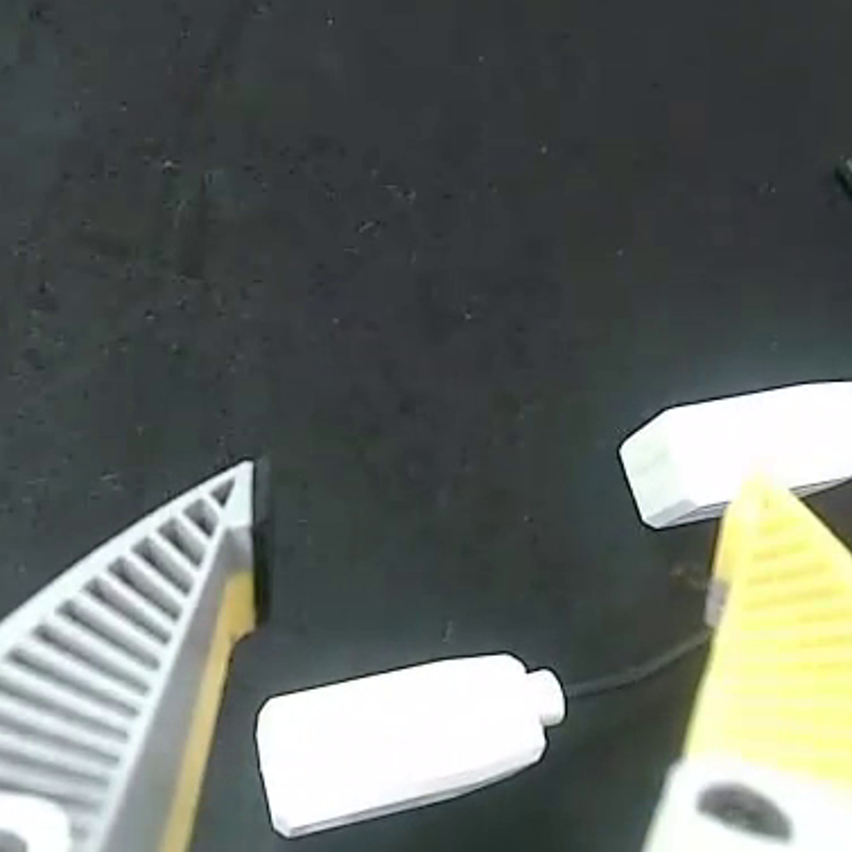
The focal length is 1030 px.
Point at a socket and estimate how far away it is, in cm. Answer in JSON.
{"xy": [410, 742], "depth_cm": 17.3}
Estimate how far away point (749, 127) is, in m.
0.271
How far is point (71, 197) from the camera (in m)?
0.244
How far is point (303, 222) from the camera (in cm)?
24.7
